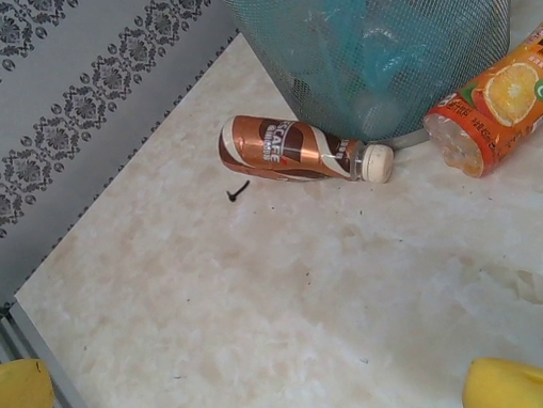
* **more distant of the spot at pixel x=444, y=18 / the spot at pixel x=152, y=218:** the spot at pixel x=152, y=218
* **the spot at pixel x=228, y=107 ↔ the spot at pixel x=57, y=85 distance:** 238 mm
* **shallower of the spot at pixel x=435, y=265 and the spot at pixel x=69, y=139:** the spot at pixel x=435, y=265
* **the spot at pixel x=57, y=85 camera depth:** 563 mm
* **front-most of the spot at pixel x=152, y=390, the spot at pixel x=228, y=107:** the spot at pixel x=152, y=390
